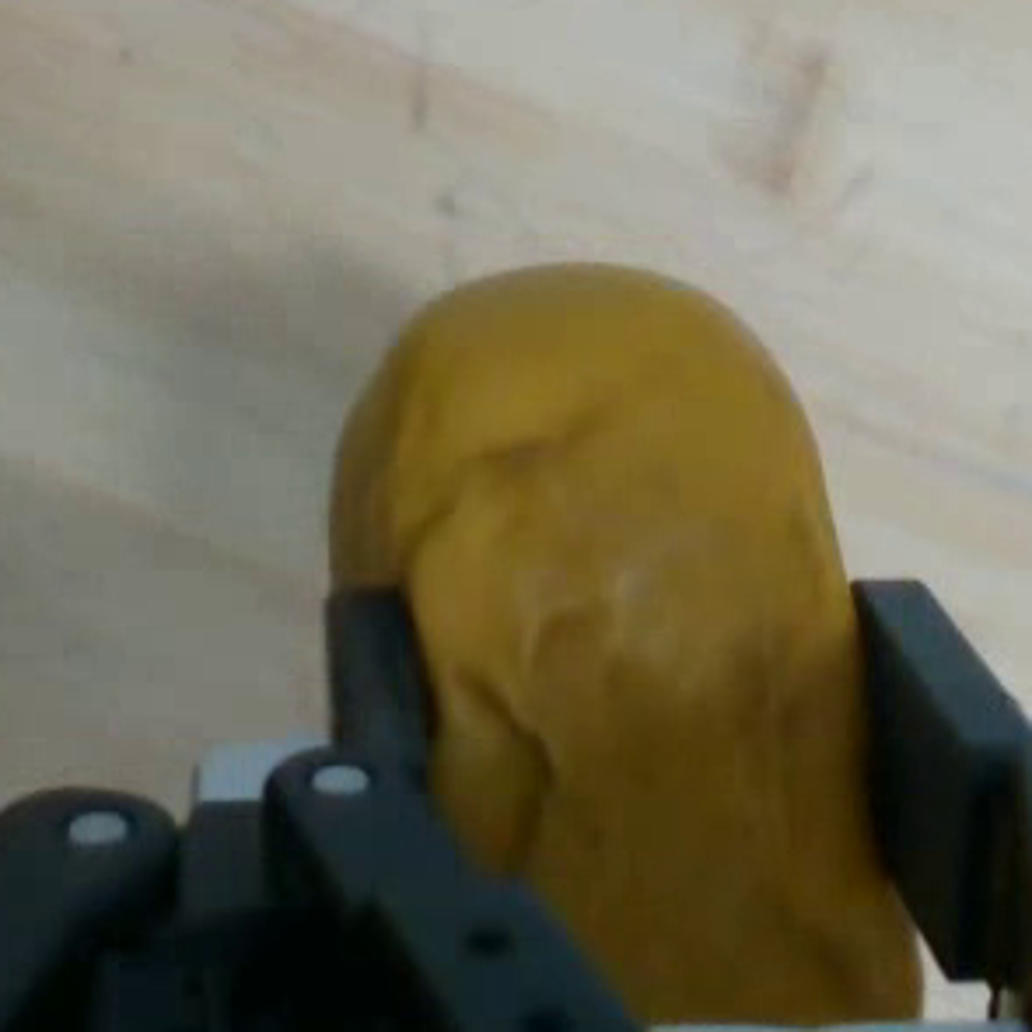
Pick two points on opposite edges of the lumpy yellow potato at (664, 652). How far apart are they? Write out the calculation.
Real size: about 3.8 cm
Edge pixels: (435, 695), (855, 618)
Size in the image = sqrt((855 - 435)^2 + (695 - 618)^2) = 427 px
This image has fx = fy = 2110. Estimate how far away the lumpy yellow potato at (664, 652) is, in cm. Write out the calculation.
Depth = focal length * real size / size in the image = 2110 * 3.8 / 427 = 18.8 cm
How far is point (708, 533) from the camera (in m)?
0.183
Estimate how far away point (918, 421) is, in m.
0.287
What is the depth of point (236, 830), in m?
0.151
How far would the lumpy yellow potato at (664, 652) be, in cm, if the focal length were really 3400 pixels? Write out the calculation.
Depth = focal length * real size / size in the image = 3400 * 3.8 / 427 = 30.3 cm
